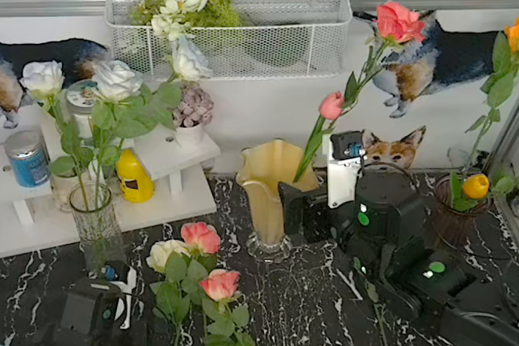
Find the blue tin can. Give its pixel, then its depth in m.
(26, 150), 0.953 m
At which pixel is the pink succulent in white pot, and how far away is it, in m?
(195, 110), 0.996 m
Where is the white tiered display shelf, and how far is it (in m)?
(158, 174), 1.032 m
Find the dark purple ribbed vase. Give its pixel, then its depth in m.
(458, 208), 0.900 m
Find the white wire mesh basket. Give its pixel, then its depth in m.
(282, 33), 0.863 m
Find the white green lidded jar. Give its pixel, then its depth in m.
(79, 95), 0.921 m
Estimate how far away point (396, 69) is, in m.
1.088
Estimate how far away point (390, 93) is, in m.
1.130
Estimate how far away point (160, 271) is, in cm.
105.4
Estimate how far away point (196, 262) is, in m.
1.052
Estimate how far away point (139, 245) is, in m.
1.123
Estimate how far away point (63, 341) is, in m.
0.646
